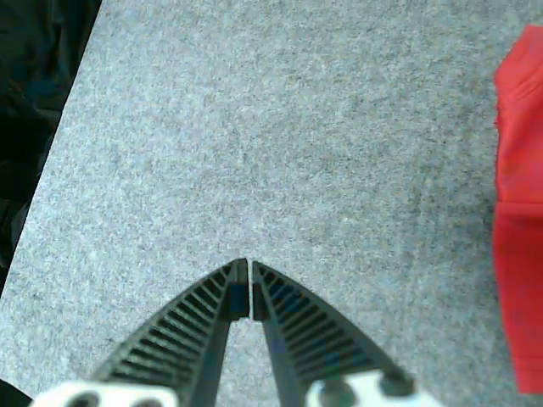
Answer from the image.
<question>Tell me how far into the scene pixel (512, 262) sits, measured from the camera. (Unit: centimeters) Roughly is fine. Return JSON.</question>
<answer>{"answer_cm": 19}</answer>
<question>What's the camera depth reading for pixel (76, 324) (centimeters)? Roughly is fine. Return JSON.</question>
<answer>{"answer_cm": 34}</answer>
<question>What is the distance between pixel (400, 175) and pixel (264, 304), measured point to point (centimeters)? Roughly is fine. Return JSON.</question>
<answer>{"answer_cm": 17}</answer>
